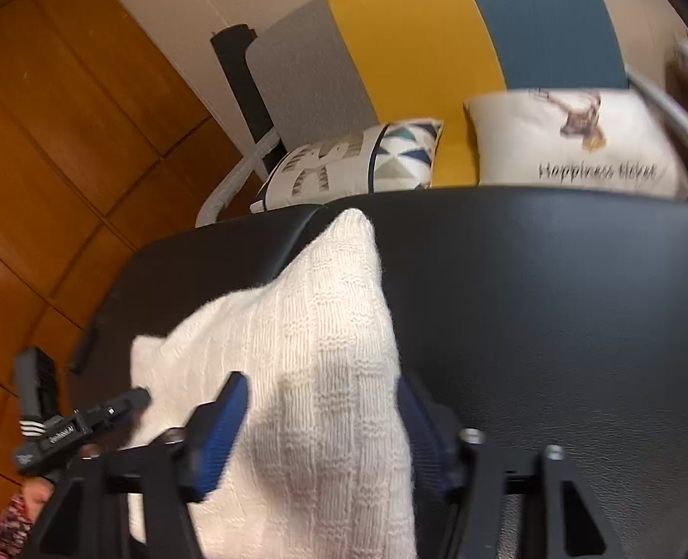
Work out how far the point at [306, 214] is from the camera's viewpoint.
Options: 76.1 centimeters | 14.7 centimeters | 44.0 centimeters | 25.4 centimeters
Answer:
44.0 centimeters
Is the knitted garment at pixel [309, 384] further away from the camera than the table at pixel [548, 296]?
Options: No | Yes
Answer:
No
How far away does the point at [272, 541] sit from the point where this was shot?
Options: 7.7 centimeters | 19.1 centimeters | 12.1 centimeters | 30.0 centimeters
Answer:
12.1 centimeters
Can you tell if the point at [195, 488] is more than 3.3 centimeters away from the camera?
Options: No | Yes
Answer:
Yes
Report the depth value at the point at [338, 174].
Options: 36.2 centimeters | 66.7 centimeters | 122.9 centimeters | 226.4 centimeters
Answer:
66.7 centimeters
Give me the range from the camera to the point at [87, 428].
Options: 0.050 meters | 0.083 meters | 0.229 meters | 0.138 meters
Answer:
0.138 meters
